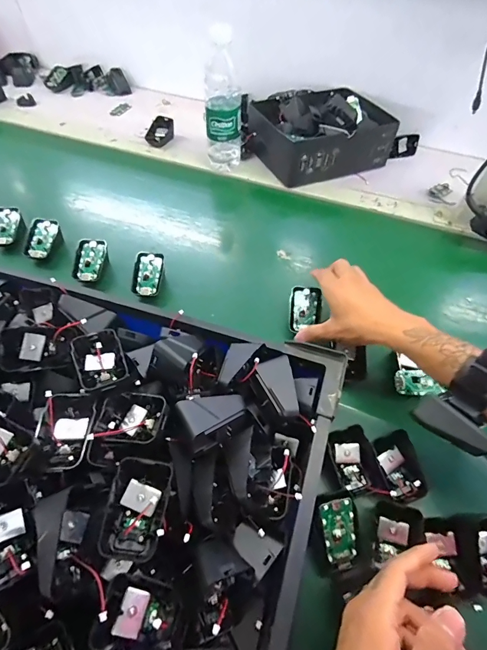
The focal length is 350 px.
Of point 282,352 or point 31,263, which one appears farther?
point 31,263

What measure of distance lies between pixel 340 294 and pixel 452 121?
606 mm

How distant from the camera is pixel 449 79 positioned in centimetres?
69.8

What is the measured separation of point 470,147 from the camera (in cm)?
76.0

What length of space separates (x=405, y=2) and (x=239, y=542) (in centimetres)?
89.8

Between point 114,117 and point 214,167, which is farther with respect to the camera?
point 114,117

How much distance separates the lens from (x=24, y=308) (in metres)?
0.42

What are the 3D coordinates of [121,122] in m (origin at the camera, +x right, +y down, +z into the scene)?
(-0.288, -0.480, 0.834)

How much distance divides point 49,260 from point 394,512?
59.1 cm

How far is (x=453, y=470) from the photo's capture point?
46.1 cm

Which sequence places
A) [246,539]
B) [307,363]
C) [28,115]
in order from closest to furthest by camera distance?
[246,539] → [307,363] → [28,115]

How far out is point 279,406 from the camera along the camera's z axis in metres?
0.34

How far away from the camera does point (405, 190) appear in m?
0.69

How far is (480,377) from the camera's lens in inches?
12.60

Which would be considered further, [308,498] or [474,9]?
[474,9]

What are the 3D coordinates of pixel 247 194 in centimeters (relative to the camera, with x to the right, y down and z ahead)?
(0.7, -25.4, 68.8)

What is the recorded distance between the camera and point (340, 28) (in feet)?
2.40

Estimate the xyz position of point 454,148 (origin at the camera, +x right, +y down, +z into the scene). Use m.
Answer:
(0.468, -0.391, 0.780)

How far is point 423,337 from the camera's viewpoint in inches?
13.96

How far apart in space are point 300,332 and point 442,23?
2.143 feet

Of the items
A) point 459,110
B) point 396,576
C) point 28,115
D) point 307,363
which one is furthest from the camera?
point 28,115

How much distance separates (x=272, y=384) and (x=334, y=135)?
52.9 cm

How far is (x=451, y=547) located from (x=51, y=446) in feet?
1.28
